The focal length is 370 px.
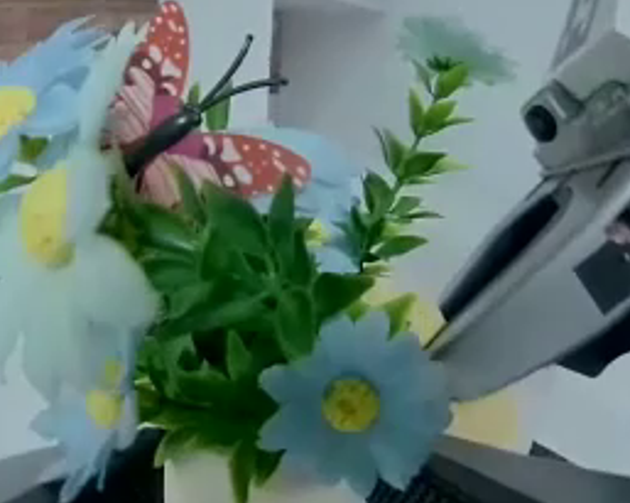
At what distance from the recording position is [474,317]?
0.391 feet

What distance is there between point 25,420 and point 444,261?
36.0 centimetres

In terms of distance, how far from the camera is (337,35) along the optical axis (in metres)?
0.61

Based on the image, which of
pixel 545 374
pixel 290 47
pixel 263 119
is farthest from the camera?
pixel 290 47

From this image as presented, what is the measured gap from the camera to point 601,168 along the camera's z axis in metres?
0.12

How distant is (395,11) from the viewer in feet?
1.77

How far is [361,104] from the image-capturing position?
0.64 metres

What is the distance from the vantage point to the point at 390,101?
61.0 cm

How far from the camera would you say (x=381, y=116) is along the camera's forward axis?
63.1cm

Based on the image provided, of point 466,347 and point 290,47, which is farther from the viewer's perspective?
point 290,47

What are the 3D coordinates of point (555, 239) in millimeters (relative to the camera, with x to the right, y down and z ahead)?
(77, -4, 111)

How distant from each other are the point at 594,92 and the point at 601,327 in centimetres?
9.1

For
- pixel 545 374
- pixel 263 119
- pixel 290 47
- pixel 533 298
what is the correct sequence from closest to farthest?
pixel 533 298, pixel 545 374, pixel 263 119, pixel 290 47

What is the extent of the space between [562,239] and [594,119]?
0.06 metres

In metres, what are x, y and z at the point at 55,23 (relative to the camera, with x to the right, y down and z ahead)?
(-0.382, -0.349, 0.421)

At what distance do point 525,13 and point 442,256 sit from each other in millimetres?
393

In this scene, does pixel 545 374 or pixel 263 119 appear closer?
pixel 545 374

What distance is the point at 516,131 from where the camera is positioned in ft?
1.72

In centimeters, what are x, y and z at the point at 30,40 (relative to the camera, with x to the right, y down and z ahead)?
(-40.9, -31.5, 40.3)

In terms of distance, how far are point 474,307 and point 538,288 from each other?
0.075ft

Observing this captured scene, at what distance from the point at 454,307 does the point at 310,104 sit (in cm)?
64.8

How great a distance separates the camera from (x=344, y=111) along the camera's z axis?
66.7cm

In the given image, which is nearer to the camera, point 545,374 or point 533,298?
point 533,298
